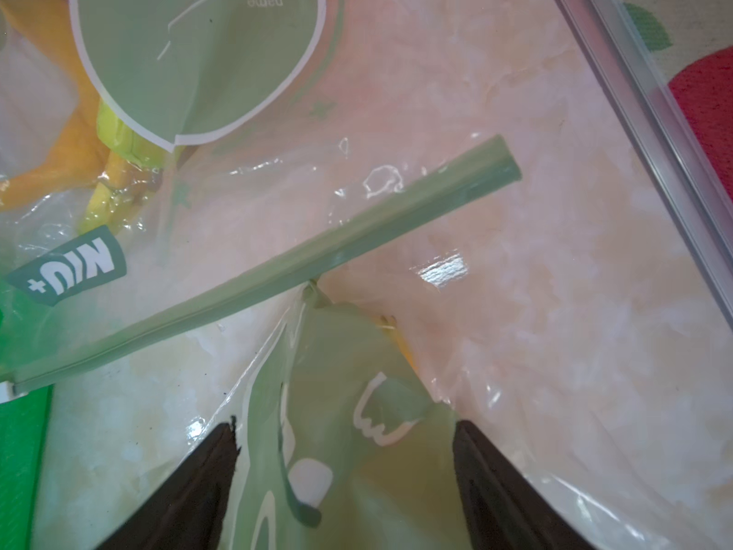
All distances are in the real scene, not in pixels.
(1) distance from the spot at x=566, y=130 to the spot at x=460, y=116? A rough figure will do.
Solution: 0.06 meters
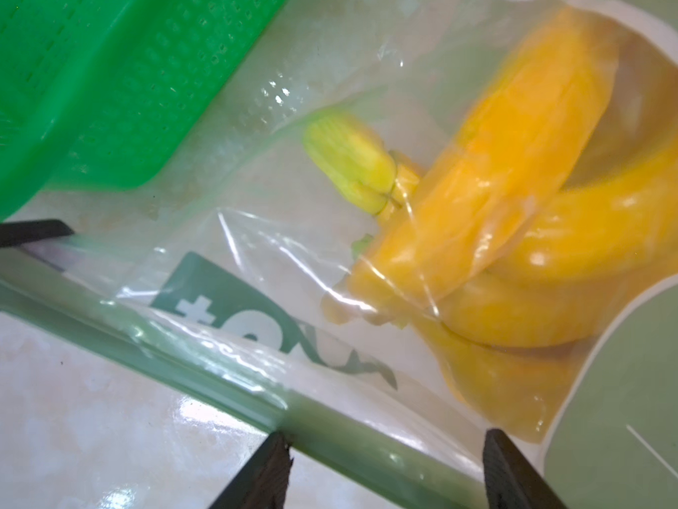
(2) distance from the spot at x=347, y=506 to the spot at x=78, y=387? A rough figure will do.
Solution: 0.19 meters
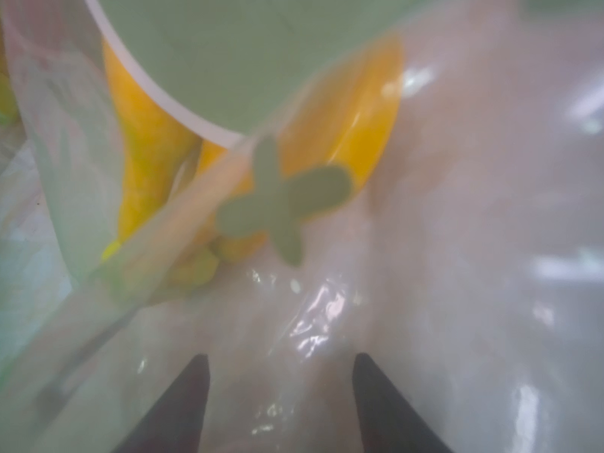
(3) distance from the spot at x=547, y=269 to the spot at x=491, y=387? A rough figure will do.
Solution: 0.05 meters
